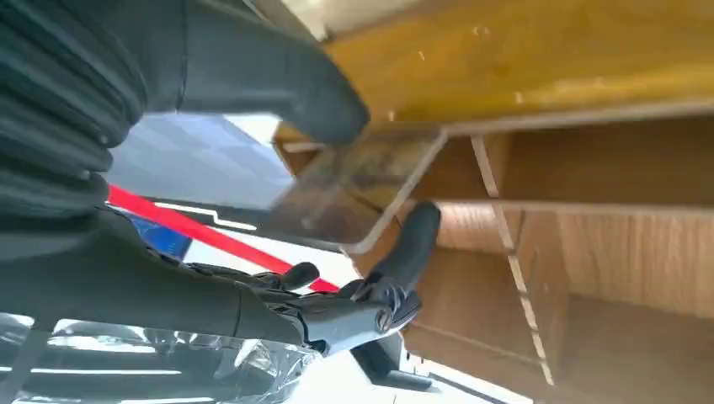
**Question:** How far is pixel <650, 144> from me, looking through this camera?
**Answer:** Depth: 10.3 centimetres.

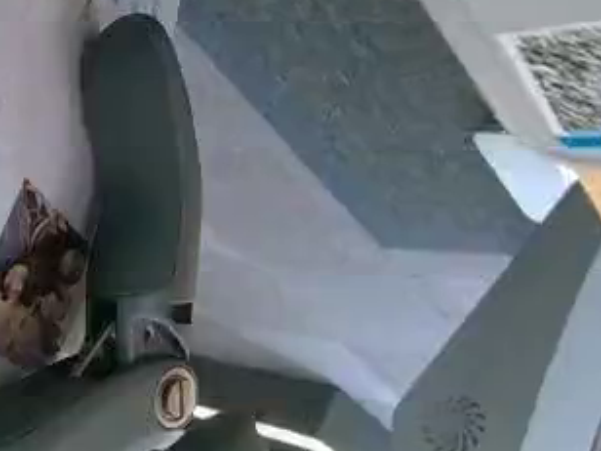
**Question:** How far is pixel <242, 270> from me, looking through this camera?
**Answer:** Depth: 253.5 centimetres.

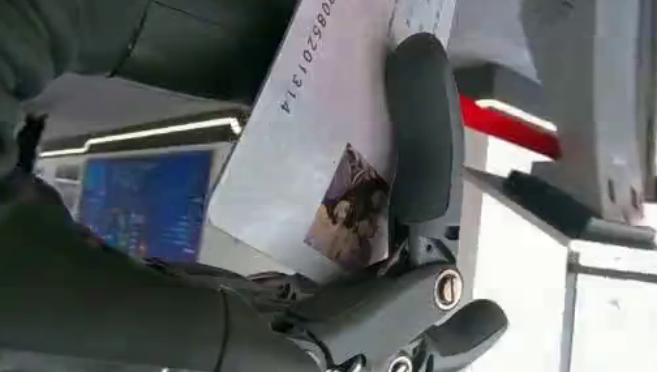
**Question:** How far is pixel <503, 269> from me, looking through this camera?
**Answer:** Depth: 305.8 centimetres.

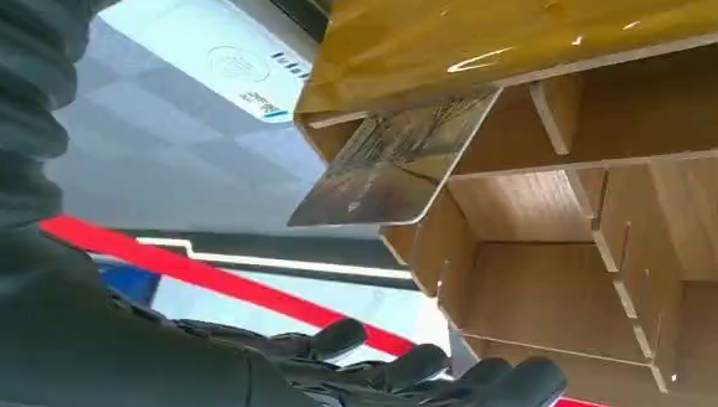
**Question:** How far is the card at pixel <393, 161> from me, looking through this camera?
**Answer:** Depth: 14.9 centimetres.

